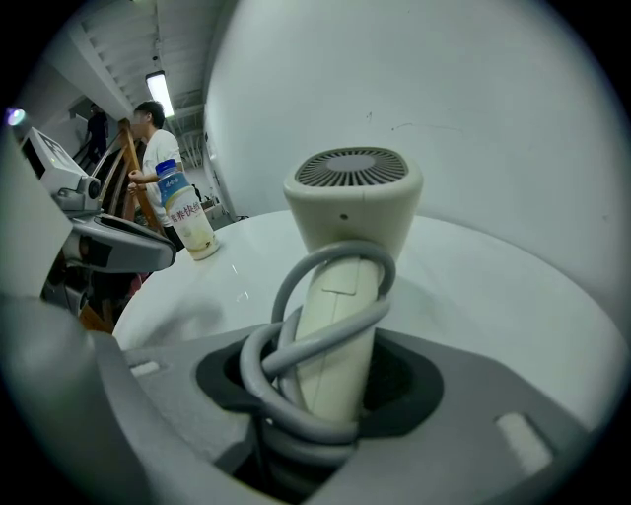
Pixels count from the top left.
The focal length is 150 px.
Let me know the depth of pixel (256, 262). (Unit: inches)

~8.8 in

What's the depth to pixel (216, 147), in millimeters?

~1559 mm

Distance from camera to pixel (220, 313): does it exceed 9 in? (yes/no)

No

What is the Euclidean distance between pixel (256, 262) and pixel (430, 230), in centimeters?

~30.2 cm

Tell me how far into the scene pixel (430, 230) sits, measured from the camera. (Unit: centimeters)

~22.8 cm

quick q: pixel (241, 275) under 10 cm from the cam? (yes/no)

No

